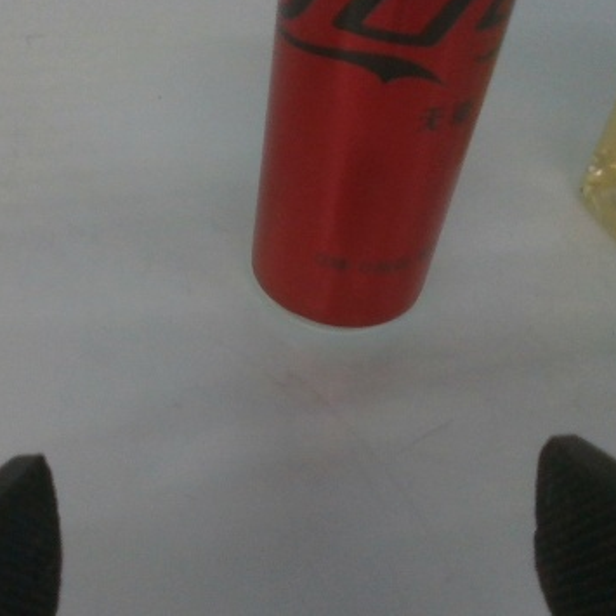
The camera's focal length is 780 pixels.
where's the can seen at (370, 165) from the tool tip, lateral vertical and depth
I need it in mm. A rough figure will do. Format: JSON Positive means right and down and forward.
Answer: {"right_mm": 20, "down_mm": -30, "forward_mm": 98}
